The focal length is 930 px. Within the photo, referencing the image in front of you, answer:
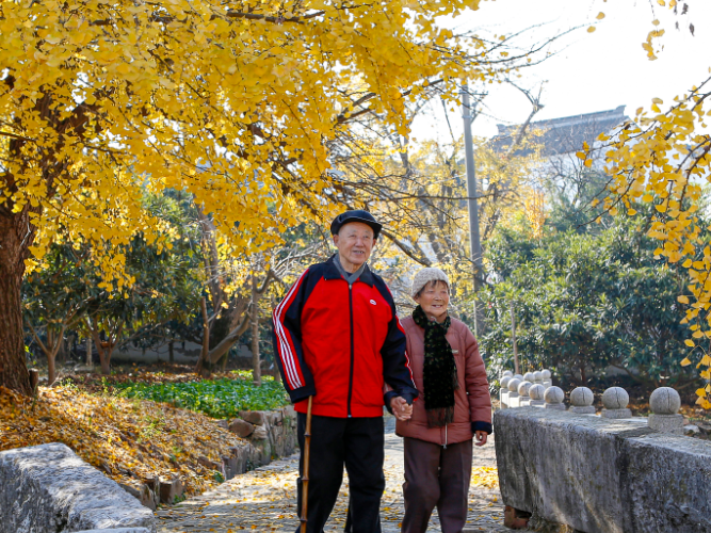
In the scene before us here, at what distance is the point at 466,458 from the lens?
4953 mm

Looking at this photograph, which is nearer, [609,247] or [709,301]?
[709,301]

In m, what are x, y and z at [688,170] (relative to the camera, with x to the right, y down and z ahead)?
(1.84, -0.53, 5.19)

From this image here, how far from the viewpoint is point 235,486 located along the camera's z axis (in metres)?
9.89

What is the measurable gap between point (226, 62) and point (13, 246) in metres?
6.16

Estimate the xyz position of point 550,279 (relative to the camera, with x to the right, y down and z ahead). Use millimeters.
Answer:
(3860, 259, 18614)

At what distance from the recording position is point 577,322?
57.8 feet

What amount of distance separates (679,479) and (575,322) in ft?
43.9

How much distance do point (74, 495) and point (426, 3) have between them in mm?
3913

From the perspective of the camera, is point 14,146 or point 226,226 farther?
point 14,146

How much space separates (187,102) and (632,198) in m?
3.02

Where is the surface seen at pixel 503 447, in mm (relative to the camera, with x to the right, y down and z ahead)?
(966, 1178, 6159)

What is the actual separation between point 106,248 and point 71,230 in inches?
52.5

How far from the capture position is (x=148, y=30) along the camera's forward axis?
15.8 ft

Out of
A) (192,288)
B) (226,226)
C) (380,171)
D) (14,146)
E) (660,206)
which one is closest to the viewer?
(660,206)

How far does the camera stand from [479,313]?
62.6 feet

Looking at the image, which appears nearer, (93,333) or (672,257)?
(672,257)

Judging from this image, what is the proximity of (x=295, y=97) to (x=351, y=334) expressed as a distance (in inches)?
74.1

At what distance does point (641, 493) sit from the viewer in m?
4.80

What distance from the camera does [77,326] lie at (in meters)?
16.1

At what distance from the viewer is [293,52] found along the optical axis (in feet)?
18.2

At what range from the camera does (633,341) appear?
1736 cm

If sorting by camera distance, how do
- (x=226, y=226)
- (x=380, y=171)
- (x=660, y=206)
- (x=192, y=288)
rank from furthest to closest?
1. (x=192, y=288)
2. (x=380, y=171)
3. (x=226, y=226)
4. (x=660, y=206)
